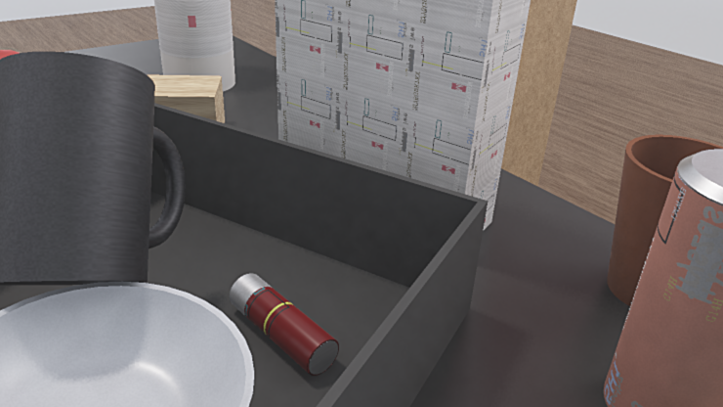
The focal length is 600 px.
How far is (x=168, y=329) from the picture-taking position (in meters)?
0.26

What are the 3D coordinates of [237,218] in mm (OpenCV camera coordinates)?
(-86, 10, 421)

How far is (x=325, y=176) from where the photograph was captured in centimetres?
36.4

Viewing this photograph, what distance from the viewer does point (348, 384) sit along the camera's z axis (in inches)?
8.20

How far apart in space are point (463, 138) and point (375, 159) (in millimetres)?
71

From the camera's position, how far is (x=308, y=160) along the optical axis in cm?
36.6

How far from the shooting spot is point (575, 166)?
2.61m

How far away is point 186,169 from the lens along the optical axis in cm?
42.6

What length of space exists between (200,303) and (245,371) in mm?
43

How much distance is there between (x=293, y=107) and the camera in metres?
0.43

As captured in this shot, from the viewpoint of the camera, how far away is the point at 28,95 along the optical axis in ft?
0.80

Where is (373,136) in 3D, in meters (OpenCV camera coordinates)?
(0.008, -0.045, 0.401)

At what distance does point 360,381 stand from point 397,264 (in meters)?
0.15

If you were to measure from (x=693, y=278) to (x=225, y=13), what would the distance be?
0.52 metres

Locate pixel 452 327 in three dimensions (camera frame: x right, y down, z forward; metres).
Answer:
(0.050, 0.068, 0.331)

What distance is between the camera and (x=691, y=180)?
0.749 feet
